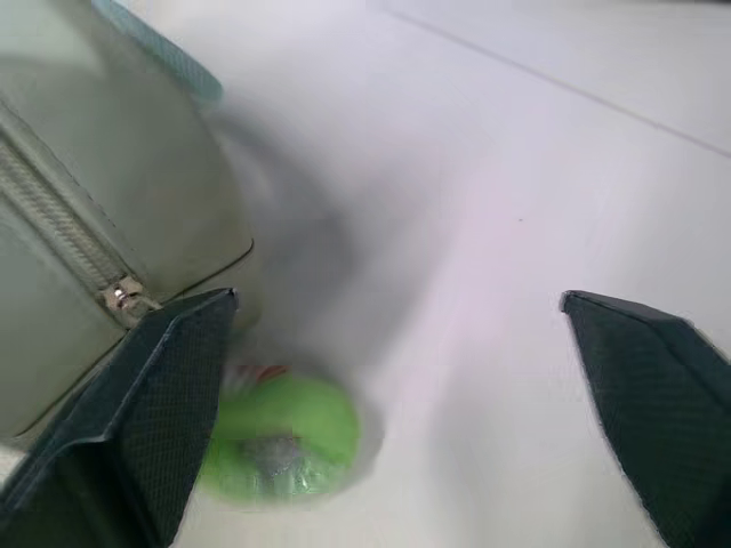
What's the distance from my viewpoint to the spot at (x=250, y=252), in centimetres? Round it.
15 centimetres
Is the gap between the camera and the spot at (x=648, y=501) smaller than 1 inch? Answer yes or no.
No
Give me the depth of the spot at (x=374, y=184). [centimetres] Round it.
26 centimetres
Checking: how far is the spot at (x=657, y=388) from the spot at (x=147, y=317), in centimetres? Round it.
8 centimetres
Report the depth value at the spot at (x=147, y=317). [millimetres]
77 millimetres
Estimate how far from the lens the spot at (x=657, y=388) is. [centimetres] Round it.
7 centimetres
